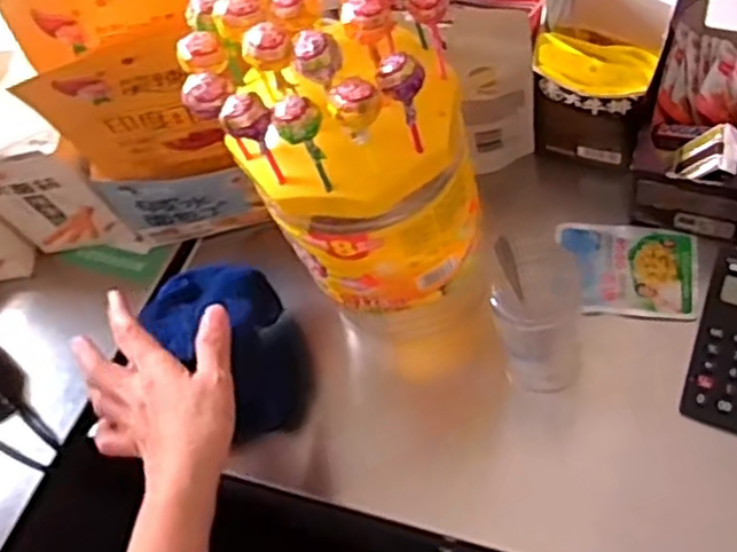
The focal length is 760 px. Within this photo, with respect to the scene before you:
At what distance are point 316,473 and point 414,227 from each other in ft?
1.127

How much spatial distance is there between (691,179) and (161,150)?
1.343 feet

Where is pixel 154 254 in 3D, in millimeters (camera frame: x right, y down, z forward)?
(-180, -23, 736)

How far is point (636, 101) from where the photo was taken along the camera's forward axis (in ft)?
1.889

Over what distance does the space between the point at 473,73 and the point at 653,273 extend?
22.9 cm

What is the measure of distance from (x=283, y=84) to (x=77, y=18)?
0.736 feet

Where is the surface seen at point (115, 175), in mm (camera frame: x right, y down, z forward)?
(-184, -80, 632)

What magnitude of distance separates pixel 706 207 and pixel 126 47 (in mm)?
446

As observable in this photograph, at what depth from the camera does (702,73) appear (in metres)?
0.655

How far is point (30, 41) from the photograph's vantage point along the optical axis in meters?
0.585

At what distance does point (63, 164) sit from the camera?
638 mm

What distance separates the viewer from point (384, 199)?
0.459 meters

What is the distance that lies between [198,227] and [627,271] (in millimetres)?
377

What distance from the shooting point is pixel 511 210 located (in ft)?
2.442

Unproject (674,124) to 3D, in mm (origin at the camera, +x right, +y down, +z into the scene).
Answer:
(275, -137, 634)

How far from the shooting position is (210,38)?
430mm

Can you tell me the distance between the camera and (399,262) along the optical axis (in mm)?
517

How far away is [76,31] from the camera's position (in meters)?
0.585
